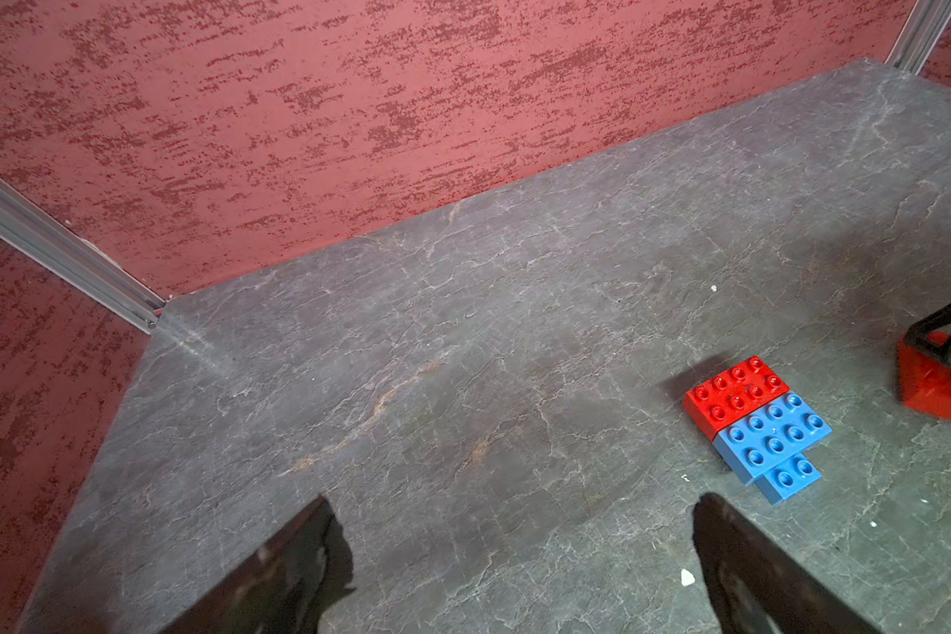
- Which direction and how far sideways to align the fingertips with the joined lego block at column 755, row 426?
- Right by 16 cm.
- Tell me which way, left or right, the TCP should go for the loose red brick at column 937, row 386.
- Right.
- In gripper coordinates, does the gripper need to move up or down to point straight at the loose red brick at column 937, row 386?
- Down.
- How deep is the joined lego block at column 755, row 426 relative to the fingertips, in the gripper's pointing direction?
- 12 cm.
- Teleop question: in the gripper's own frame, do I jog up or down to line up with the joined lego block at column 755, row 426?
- Down.
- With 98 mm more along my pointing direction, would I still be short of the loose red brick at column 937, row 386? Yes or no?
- Yes.
